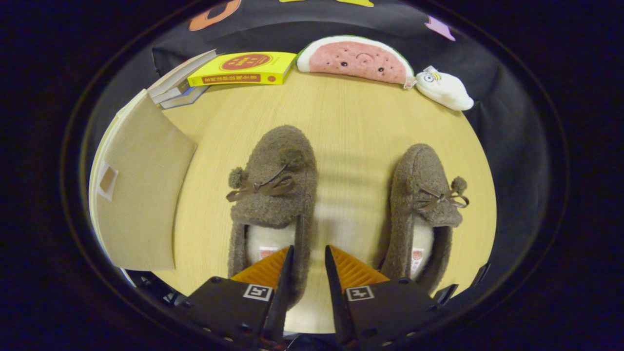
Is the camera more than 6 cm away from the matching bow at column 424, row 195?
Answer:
Yes.
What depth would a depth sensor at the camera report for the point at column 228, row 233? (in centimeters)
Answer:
About 16.6 cm from the camera.
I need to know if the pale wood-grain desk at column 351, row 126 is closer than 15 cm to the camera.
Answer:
No.
